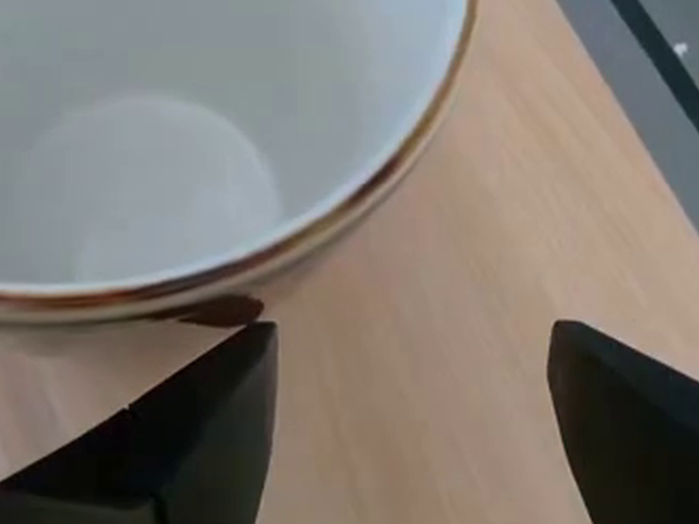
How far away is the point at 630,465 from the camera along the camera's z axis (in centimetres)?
8.4

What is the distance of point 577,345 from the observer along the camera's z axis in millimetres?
98

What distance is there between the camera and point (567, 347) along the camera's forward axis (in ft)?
0.331

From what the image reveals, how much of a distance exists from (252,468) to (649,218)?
17.5cm

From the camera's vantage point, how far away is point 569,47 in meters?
0.233

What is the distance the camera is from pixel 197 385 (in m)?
0.081

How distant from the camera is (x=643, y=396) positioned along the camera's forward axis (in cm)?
8.0

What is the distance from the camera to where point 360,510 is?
31.2 cm

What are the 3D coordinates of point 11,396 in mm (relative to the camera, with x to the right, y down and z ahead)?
(-146, 58, 301)

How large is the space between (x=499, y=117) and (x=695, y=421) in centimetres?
15.9

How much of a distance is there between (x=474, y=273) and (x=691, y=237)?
72 millimetres

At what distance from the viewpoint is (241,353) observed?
92 mm

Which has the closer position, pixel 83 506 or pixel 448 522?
pixel 83 506

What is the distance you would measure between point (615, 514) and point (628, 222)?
0.148 m

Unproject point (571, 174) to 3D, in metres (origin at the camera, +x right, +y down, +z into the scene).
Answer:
(0.072, -0.028, 0.219)

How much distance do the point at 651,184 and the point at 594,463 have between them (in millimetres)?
155

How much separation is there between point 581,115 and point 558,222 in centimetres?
4.0

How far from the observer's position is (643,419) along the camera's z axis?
0.262 ft

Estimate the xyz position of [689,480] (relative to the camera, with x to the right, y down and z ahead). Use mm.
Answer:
(35, 23, 72)
